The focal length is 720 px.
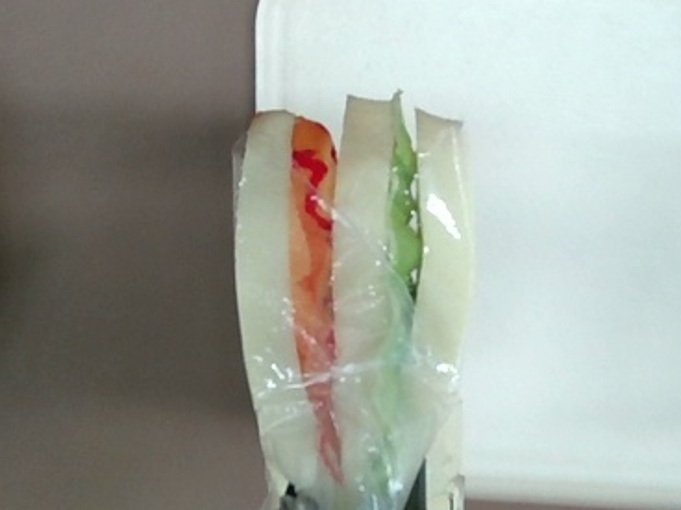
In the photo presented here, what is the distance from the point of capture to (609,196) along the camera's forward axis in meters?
0.326

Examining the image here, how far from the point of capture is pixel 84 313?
38.1 cm

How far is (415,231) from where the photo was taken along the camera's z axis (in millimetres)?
154

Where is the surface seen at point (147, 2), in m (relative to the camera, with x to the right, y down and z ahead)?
(-0.084, -0.110, 0.325)

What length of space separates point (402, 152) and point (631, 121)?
19.4cm

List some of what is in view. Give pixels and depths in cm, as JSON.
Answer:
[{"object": "sandwich", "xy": [348, 316], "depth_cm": 14.2}]

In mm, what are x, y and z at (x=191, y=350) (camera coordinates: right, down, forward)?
(-76, 49, 381)

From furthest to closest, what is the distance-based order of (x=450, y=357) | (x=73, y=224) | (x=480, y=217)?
(x=73, y=224), (x=480, y=217), (x=450, y=357)

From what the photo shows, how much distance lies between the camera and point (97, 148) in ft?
1.148

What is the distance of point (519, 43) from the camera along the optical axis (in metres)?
0.309

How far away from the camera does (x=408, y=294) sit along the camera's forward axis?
147mm

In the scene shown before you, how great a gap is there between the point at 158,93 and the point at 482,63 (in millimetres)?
147

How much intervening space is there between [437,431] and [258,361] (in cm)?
3.8

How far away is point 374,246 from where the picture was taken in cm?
14.8

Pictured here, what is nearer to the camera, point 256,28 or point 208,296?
point 256,28

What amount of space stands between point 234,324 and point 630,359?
0.667 feet

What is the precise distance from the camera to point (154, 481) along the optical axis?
41.2cm

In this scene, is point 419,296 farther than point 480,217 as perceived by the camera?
No
